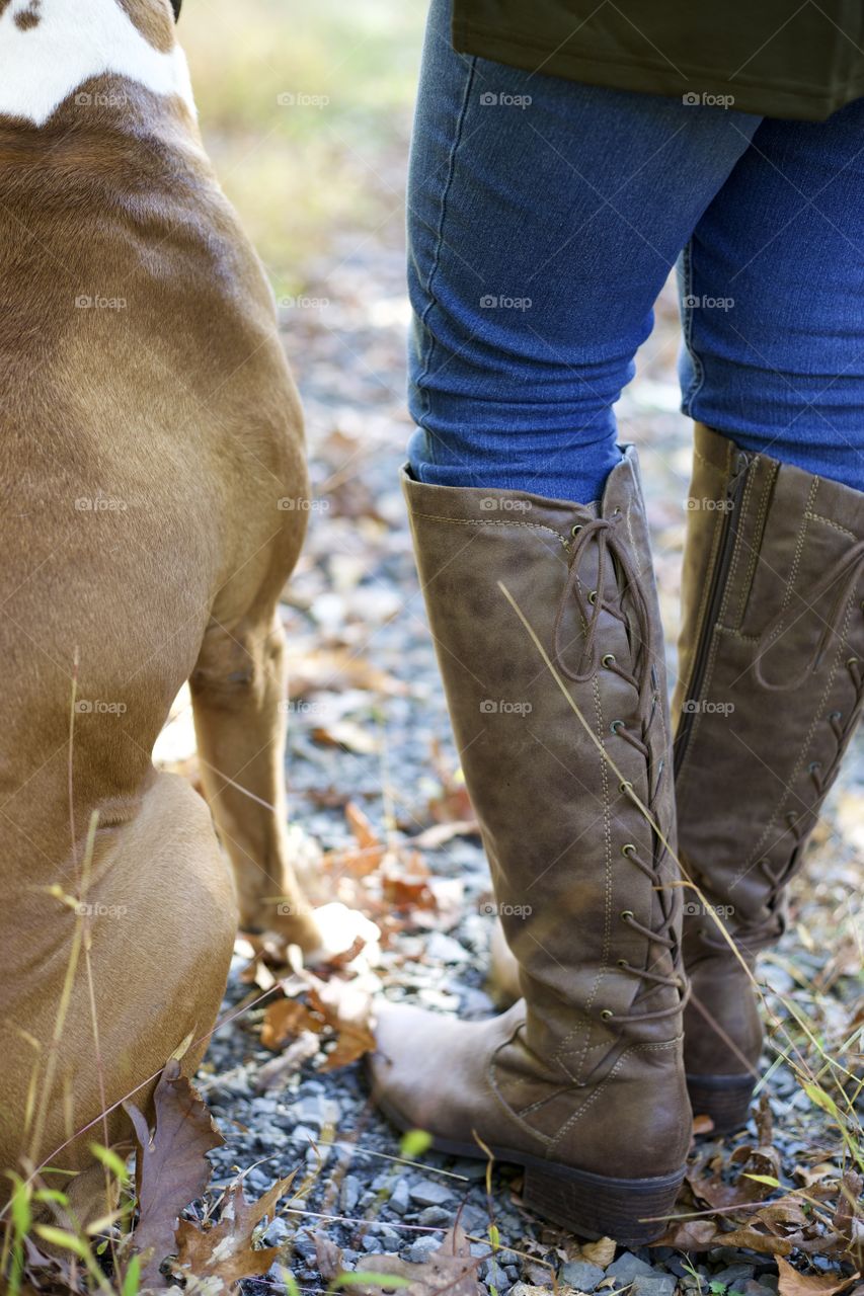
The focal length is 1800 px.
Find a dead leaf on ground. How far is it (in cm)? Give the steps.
Position in the image: (169, 1164)
Edge pixels: (151, 1283), (179, 1063)
Apparent size = sqrt((179 - 151)^2 + (1283 - 1063)^2) = 222 px
Physical size ≈ 11.9 cm
Distance = focal length * physical size / apparent size = 1800 * 11.9 / 222 = 96.5 cm
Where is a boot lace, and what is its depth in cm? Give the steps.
Position in the image: (631, 735)
Edge pixels: (596, 521), (665, 1015)
Apparent size = sqrt((665 - 596)^2 + (1015 - 521)^2) = 499 px
Physical size ≈ 27.3 cm
Distance = focal length * physical size / apparent size = 1800 * 27.3 / 499 = 98.5 cm
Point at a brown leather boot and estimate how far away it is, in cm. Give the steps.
Position in the image: (560, 857)
Edge pixels: (541, 500), (580, 1232)
Apparent size = sqrt((580 - 541)^2 + (1232 - 500)^2) = 733 px
Physical size ≈ 40.9 cm
Distance = focal length * physical size / apparent size = 1800 * 40.9 / 733 = 100.4 cm
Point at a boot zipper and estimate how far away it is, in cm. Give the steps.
Position in the image: (714, 600)
Edge pixels: (675, 774), (744, 453)
Apparent size = sqrt((744 - 675)^2 + (774 - 453)^2) = 328 px
Physical size ≈ 19.3 cm
Distance = focal length * physical size / apparent size = 1800 * 19.3 / 328 = 105.9 cm
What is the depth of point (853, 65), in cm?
83.6
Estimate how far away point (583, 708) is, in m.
0.977
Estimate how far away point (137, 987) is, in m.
0.959
